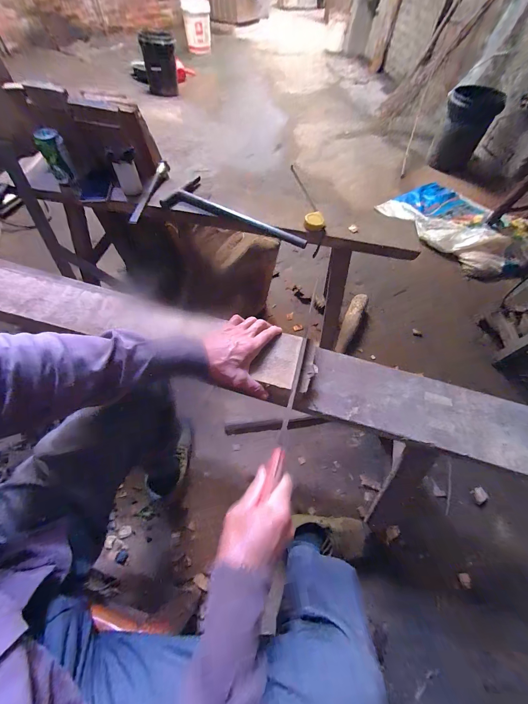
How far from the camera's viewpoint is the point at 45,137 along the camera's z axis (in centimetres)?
68.9

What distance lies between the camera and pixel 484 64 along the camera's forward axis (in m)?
1.71

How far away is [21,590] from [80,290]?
461 millimetres

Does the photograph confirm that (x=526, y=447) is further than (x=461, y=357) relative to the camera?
No

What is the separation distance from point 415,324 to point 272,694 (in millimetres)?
1308

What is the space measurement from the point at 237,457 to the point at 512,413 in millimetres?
688

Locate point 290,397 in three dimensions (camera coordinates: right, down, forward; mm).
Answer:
(43, 75, 447)

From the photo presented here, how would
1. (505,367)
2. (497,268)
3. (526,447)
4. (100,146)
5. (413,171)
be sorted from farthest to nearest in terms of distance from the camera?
(413,171)
(497,268)
(505,367)
(100,146)
(526,447)

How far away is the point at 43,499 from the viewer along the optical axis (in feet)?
1.29

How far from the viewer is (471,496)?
84.4 cm

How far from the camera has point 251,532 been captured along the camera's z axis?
299mm

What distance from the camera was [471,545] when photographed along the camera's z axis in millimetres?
765

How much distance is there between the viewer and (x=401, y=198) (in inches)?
65.91

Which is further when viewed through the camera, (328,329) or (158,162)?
(328,329)

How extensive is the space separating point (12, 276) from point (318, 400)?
644mm

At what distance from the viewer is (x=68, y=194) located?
0.78 metres

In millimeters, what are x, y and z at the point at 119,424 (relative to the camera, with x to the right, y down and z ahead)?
(-270, 136, 502)

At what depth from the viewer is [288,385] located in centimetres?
44.7

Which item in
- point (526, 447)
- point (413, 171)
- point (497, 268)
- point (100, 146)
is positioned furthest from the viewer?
point (413, 171)

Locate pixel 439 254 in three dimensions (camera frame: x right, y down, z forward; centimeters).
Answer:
(92.9, -51.8, 142.0)

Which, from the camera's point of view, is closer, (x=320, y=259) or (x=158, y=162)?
(x=158, y=162)

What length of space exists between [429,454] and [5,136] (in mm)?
2290

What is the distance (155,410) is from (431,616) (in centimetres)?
86.4
